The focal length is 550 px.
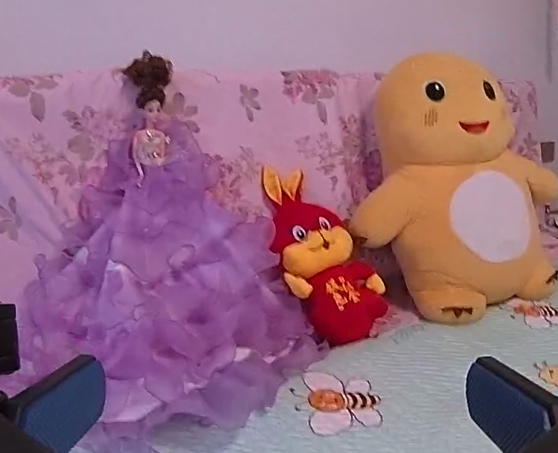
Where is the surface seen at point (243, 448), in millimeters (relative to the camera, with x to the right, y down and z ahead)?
(-50, 305, 715)

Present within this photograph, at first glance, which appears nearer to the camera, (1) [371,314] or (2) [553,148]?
(1) [371,314]

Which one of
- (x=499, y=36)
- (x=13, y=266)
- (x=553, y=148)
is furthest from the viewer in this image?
(x=553, y=148)

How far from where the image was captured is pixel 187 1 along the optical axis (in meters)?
1.132

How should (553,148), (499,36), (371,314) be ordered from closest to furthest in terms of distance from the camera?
(371,314), (499,36), (553,148)

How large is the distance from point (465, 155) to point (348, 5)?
53.5cm

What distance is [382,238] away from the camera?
1.137 m

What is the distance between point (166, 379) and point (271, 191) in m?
0.499

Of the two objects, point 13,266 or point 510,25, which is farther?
point 510,25

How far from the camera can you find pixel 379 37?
1449mm

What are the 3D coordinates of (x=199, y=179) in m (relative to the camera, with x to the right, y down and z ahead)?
(-0.141, -0.084, 0.977)

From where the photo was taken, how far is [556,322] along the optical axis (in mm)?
1065

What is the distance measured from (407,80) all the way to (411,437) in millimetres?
754

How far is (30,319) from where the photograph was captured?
77.8 centimetres

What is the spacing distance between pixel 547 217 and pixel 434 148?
98.2 centimetres

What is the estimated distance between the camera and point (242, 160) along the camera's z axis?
3.612ft

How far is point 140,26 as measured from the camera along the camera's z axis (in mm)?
1088

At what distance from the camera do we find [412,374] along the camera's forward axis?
35.56 inches

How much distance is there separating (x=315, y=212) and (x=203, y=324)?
13.70 inches

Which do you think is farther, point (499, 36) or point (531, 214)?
point (499, 36)

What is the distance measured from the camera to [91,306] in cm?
82.3

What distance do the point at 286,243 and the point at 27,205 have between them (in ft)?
1.588

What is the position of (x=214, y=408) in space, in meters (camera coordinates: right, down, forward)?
(-0.089, 0.250, 0.727)
